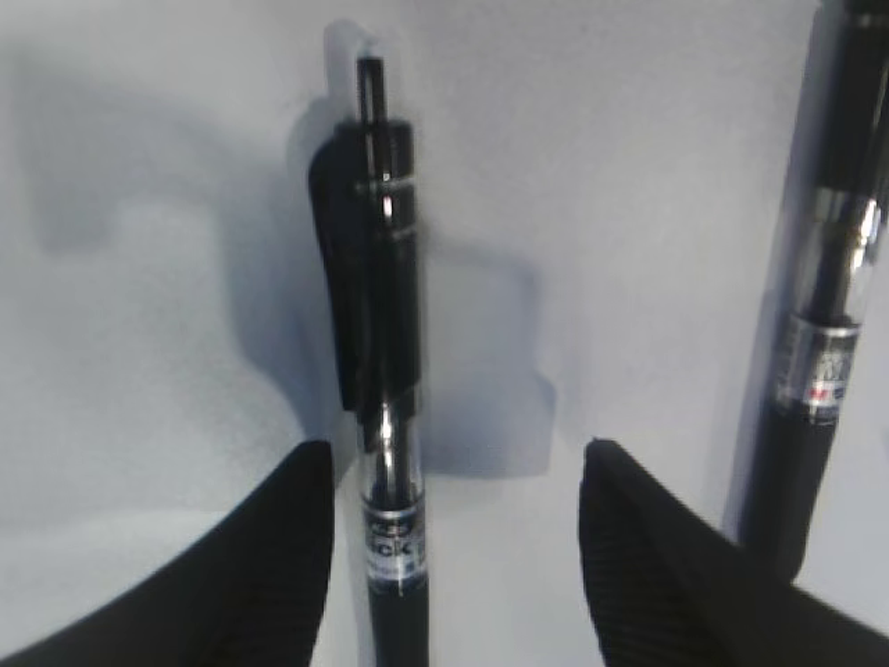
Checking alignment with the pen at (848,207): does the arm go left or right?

right

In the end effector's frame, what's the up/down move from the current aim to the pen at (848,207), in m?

up 0.048

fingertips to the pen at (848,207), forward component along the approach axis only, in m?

0.013

